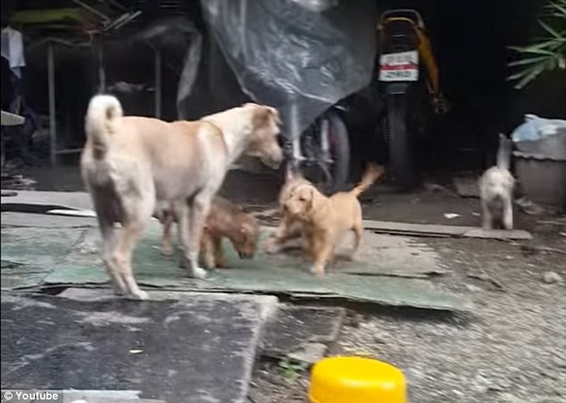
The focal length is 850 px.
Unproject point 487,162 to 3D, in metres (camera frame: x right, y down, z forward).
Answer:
(1.13, -0.22, 4.68)

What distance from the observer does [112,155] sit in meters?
2.29

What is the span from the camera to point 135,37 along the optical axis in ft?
11.6

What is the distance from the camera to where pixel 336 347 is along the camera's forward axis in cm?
237

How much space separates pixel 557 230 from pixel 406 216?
26.6 inches

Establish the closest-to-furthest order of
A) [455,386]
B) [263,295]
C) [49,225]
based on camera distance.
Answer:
[455,386]
[263,295]
[49,225]

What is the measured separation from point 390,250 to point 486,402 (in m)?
1.28

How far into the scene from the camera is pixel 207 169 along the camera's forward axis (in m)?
2.76

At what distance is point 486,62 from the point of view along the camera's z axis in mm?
4949

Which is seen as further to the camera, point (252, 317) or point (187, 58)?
point (187, 58)

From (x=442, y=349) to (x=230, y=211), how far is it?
94 cm

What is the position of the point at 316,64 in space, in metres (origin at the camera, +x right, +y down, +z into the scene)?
(0.15, -0.61, 3.78)

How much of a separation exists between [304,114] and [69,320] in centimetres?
179

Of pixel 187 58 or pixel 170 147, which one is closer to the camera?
pixel 170 147

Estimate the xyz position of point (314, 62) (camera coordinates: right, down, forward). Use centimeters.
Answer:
(14, -62, 378)

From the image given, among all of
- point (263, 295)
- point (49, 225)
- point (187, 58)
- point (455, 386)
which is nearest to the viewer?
point (455, 386)

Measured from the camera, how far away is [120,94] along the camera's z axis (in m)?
3.14

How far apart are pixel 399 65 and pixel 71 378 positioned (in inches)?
110

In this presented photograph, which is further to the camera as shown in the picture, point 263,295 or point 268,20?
point 268,20

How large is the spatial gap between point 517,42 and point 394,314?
2.39 m

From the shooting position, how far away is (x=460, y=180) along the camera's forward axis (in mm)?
4645

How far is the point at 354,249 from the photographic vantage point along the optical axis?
3.22m

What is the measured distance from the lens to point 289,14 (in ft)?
12.4
